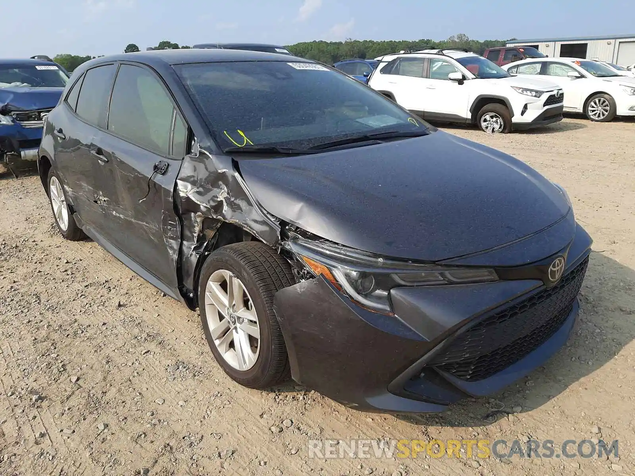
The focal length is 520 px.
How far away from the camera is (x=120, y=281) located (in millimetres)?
4109

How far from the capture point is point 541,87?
10375 mm

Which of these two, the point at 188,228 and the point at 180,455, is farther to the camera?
the point at 188,228

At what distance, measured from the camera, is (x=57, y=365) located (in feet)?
9.98

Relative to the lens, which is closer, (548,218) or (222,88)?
(548,218)

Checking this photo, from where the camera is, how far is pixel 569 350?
9.72 feet

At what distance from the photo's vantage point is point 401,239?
2.19 metres

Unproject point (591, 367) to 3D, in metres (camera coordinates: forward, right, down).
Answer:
(2.82, 1.49, 0.70)

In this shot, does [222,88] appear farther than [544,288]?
Yes

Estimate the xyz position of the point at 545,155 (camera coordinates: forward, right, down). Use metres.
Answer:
(8.38, 3.69, -1.34)

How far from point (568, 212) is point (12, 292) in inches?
155

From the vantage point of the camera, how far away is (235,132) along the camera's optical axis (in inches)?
113

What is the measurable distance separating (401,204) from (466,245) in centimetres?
36

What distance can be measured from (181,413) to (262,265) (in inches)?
34.9

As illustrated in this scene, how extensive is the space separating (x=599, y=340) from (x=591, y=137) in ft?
27.2

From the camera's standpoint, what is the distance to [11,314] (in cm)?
366

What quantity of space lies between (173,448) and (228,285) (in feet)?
2.65

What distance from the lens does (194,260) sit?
2928 millimetres

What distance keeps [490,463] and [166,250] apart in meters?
2.07

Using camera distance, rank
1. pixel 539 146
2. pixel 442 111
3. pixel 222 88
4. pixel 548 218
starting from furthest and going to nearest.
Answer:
pixel 442 111, pixel 539 146, pixel 222 88, pixel 548 218

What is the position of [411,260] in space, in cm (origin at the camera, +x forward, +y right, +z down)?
(214, 39, 9)

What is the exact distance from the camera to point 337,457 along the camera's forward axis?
7.58 ft

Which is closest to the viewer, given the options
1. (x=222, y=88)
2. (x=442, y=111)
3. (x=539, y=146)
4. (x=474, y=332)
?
(x=474, y=332)
